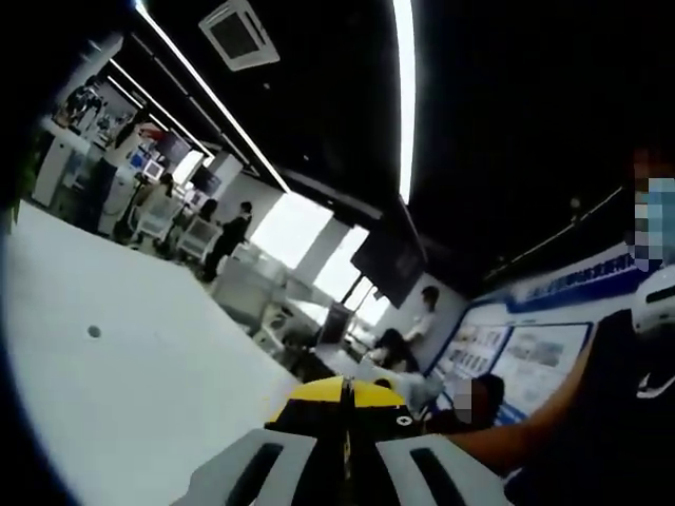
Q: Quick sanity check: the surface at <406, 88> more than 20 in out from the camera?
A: yes
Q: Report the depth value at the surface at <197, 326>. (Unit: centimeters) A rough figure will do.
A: 66 cm
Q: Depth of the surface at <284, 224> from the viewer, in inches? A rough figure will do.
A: 215 in
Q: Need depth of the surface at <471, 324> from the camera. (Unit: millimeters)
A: 3434 mm
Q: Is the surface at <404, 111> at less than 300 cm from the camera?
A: yes
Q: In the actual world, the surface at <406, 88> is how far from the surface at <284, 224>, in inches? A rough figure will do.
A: 191 in
